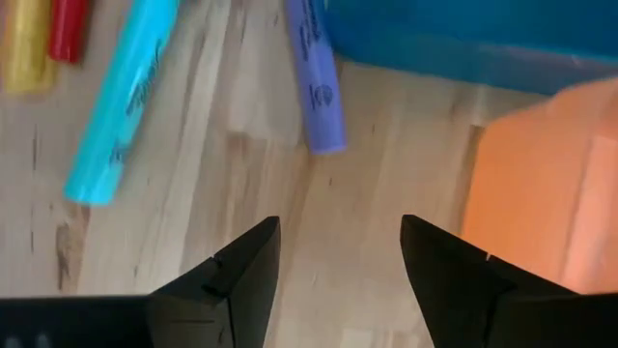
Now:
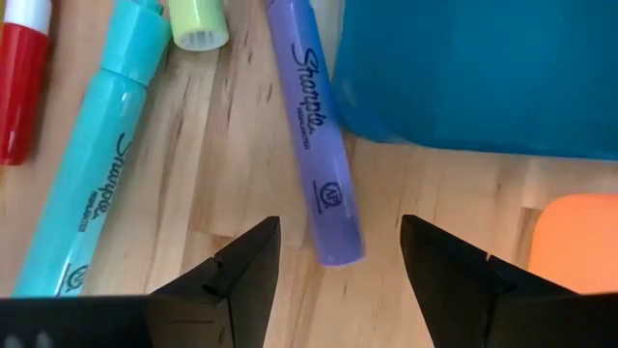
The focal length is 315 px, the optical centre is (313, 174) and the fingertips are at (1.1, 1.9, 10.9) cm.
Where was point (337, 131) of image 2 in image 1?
[329, 49]
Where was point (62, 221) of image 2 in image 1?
[111, 110]
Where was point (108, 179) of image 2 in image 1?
[148, 75]
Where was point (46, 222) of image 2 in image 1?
[99, 108]
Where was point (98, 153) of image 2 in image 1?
[141, 53]
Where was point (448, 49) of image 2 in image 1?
out of view
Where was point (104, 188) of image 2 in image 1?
[145, 82]
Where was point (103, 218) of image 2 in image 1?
[142, 110]
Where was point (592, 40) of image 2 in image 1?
out of view
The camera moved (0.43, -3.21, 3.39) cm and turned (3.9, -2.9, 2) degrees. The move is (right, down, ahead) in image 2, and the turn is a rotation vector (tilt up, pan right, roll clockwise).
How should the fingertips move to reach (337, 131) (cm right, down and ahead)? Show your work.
In image 1: (329, 49)
Lens distortion: small
Corrected for the turn = (329, 49) rotated by (-3.9, 2.9, -2) degrees = (341, 72)
Disparity in y = 72 - 131 = -59 px
Pixels from centre = 72 - 174 = -102 px
Depth = (focal length * move down - pixels from centre * move ahead) / disparity = (315 * (-3.21) - (-102) * 3.39) / (-59) = (-1011.15 - (-345.78)) / (-59) = -665.37 / (-59) = 11.3 cm
Right of the camera = (x - centre x) * depth / focal length = (337 - 313) * 11.3 / 315 = 0.9 cm
Down from the camera = (y - centre y) * depth / focal length = (131 - 174) * 11.3 / 315 = -1.5 cm
From the fingertips = (right, down, depth) - fingertips = (0.9, -1.5, 11.3) - (1.1, 1.9, 10.9) = (-0.2, -3.4, 0.4) cm
Between the fingers? no
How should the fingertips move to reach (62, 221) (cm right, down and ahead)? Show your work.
In image 1: (111, 110)
Lens distortion: small
Corrected for the turn = (111, 110) rotated by (-3.9, 2.9, -2) degrees = (133, 140)
Disparity in y = 140 - 221 = -81 px
Pixels from centre = 140 - 174 = -34 px
Depth = (focal length * move down - pixels from centre * move ahead) / disparity = (315 * (-3.21) - (-34) * 3.39) / (-81) = (-1011.15 - (-115.26)) / (-81) = -895.89 / (-81) = 11.1 cm
Right of the camera = (x - centre x) * depth / focal length = (62 - 313) * 11.1 / 315 = -8.8 cm
Down from the camera = (y - centre y) * depth / focal length = (221 - 174) * 11.1 / 315 = 1.7 cm
From the fingertips = (right, down, depth) - fingertips = (-8.8, 1.7, 11.1) - (1.1, 1.9, 10.9) = (-9.9, -0.2, 0.2) cm
Between the fingers? no
